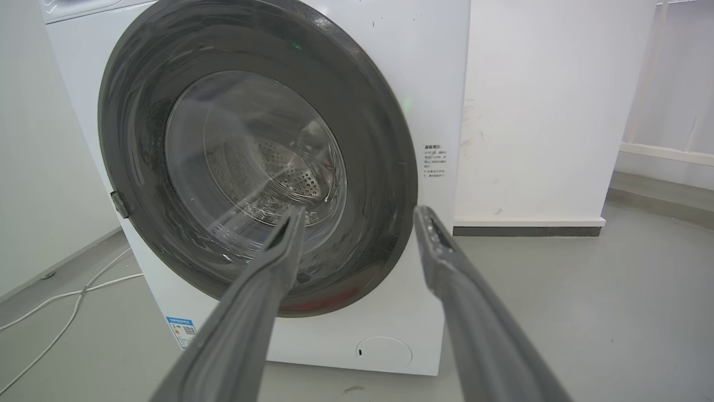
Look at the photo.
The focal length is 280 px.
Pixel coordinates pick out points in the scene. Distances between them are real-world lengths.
how far is it the spot at pixel (93, 247) to the spot at pixel (78, 157)
Answer:
18.0 inches
how far is it the spot at pixel (193, 75) to the spot at pixel (97, 210)
Answer:
46.6 inches
how far is it the spot at pixel (229, 340) to the spot at pixel (247, 137)
Answer:
17.5 inches
In this picture, how far from the camera is the spot at pixel (193, 75)?
Answer:
14.7 inches
Which of these two is further from the camera: the spot at pixel (304, 309), the spot at pixel (78, 157)?
Answer:
the spot at pixel (78, 157)
Tell me the distance from the viewpoint to the spot at pixel (247, 137).
Answer:
18.1 inches
Which has more distance from the camera: the spot at pixel (229, 340) or the spot at pixel (97, 210)?
Answer:
the spot at pixel (97, 210)
Estimate depth: the spot at pixel (93, 247).
Answer:
49.1 inches
